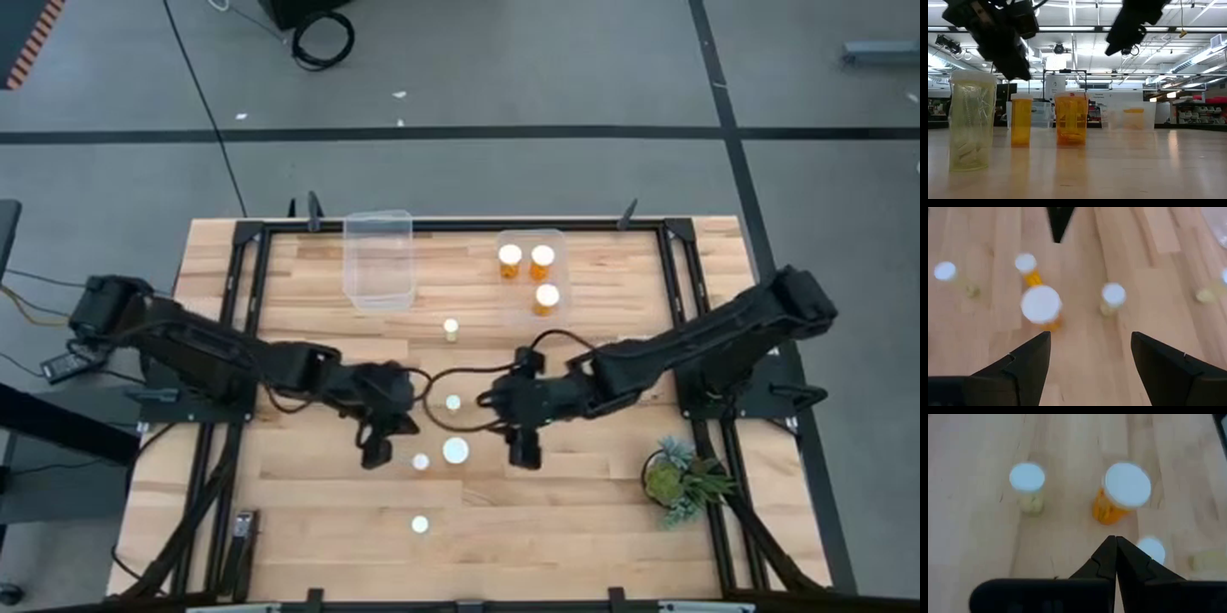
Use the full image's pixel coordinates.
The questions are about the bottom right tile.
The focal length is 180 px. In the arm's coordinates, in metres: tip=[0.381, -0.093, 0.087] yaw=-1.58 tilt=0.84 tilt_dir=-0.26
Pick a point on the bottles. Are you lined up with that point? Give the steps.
Bottles: at (1152, 550)
Spot straight below the gripper: (1087, 570)
Error right in the picture ≈ 0.042 m
Error up in the picture ≈ 0.008 m
Picture right, in the arm's axes = (cos(yaw), sin(yaw)) = (cos(-1.58), sin(-1.58)) = (-0.009, -1.000)
Picture up, in the arm's axes = (-sin(yaw), cos(yaw)) = (1.000, -0.009)
Move = error right · picture right + error up · picture up = 0.042 · (-0.009, -1.000) + 0.008 · (1.000, -0.009) = (0.008, -0.042) m
Goal = tip + move = (0.381, -0.093) + (0.008, -0.042) = (0.389, -0.135) m
Length of the move = √(0.008² + (-0.042)²) = 0.043 m
Lined up (within 0.02 m)? 0.043 ≥ 0.02, so no
